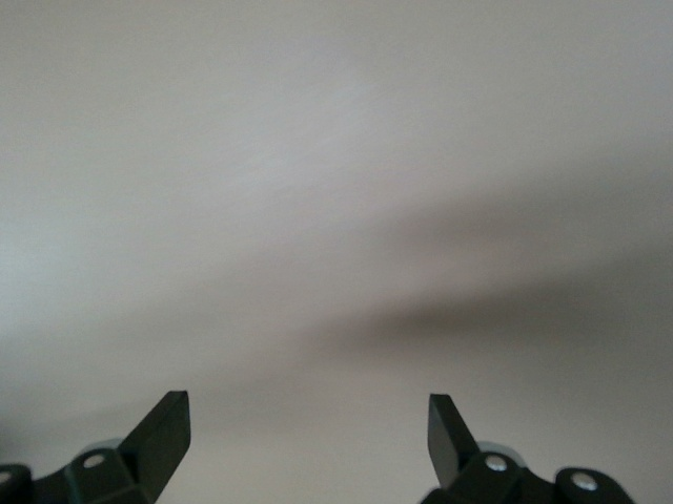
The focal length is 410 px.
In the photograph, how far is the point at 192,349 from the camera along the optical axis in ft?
1.027

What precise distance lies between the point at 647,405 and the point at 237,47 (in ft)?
1.147

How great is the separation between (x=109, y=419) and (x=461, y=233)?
12.76 inches

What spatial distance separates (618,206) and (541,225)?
44 mm

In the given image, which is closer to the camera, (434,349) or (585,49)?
(585,49)

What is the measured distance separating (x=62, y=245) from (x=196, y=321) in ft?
0.407

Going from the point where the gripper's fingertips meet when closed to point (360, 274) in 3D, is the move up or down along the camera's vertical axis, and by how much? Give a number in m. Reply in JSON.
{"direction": "up", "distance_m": 0.046}

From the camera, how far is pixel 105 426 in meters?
0.345

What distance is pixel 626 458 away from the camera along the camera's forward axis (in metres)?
0.267

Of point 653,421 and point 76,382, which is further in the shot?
point 76,382

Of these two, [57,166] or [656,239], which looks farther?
[57,166]

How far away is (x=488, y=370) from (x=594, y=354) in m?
0.066

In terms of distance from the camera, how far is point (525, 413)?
10.76 inches

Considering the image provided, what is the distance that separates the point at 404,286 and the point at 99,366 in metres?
0.260

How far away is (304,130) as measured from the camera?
26.4cm

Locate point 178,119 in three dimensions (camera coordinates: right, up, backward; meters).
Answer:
(-0.111, 0.093, -0.278)

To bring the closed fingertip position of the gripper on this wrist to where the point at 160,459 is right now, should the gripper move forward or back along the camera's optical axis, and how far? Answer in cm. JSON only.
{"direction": "back", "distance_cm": 3.8}

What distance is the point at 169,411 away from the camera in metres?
0.133

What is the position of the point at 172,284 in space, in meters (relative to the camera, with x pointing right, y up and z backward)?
(-0.125, -0.023, -0.305)

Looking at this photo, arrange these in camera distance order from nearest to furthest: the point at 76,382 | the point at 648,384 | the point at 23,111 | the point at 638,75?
the point at 638,75, the point at 648,384, the point at 23,111, the point at 76,382

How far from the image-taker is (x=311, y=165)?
0.877ft

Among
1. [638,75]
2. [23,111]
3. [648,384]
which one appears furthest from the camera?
[23,111]

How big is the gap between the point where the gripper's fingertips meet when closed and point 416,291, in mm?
129

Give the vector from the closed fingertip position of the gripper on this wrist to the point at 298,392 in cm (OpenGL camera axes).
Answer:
(-2.0, -4.4, -13.9)

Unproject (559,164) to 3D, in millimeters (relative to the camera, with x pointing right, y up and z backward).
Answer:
(131, 53, -239)

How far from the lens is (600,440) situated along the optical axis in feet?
0.877

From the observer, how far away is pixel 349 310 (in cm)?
28.2
